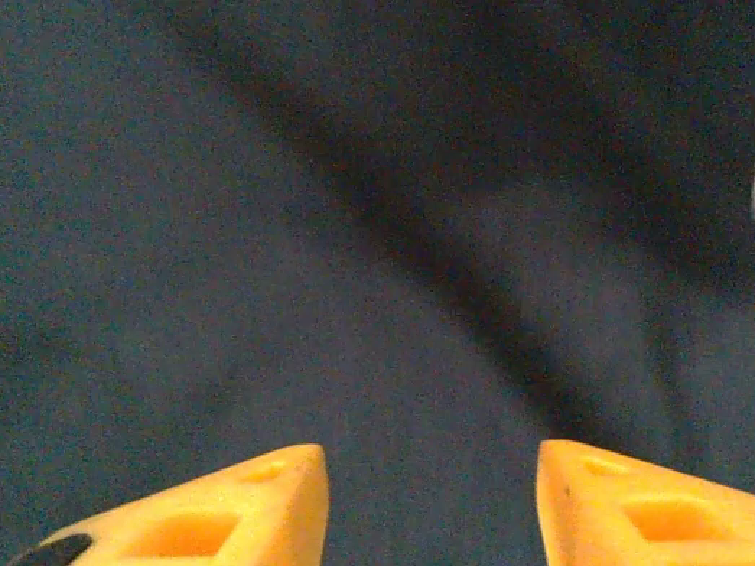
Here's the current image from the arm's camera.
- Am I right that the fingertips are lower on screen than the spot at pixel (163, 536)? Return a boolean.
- False.
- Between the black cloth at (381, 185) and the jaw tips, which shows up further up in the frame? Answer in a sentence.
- The black cloth at (381, 185) is further up in the frame.
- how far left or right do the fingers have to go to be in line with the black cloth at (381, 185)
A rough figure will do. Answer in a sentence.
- Compared with the fingertips, the black cloth at (381, 185) sits off to the side by 12mm to the left.
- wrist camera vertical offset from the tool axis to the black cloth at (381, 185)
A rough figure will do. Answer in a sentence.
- In the gripper's frame, the black cloth at (381, 185) sits relative to its pointing line, up or down, at 25mm up.
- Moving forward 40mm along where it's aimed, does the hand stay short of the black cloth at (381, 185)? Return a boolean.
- True
